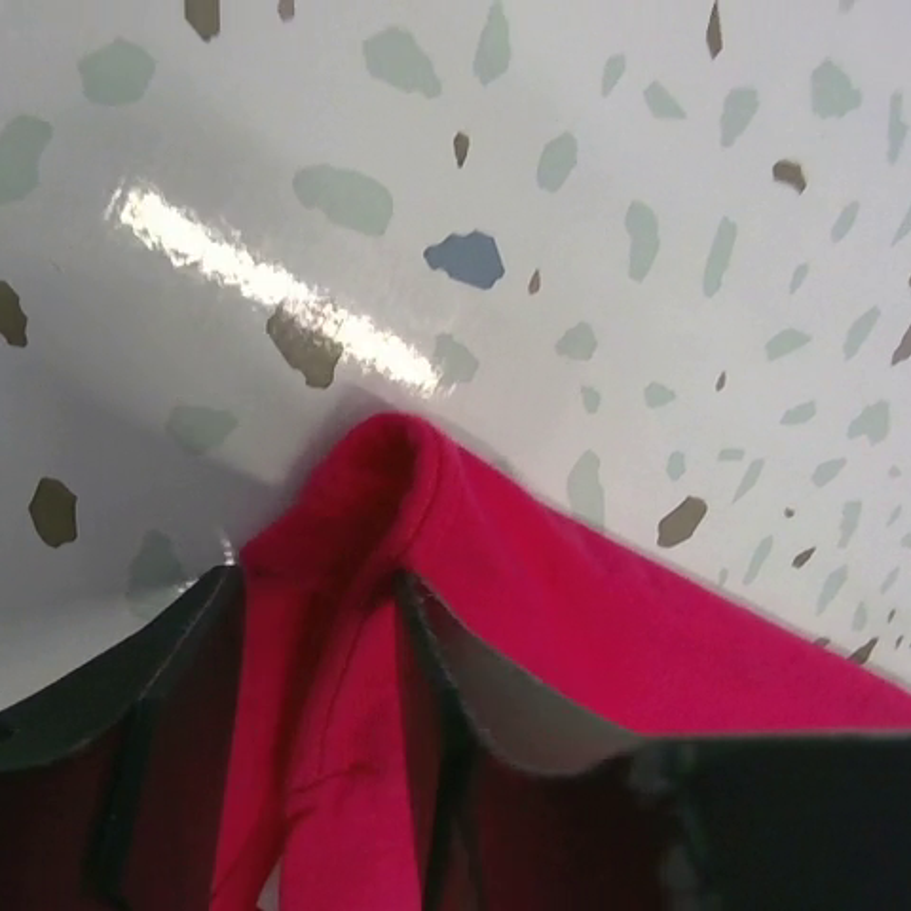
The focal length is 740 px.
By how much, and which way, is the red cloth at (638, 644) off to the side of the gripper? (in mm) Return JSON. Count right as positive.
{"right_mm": 89}
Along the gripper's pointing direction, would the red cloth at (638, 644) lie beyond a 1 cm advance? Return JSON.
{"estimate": true}
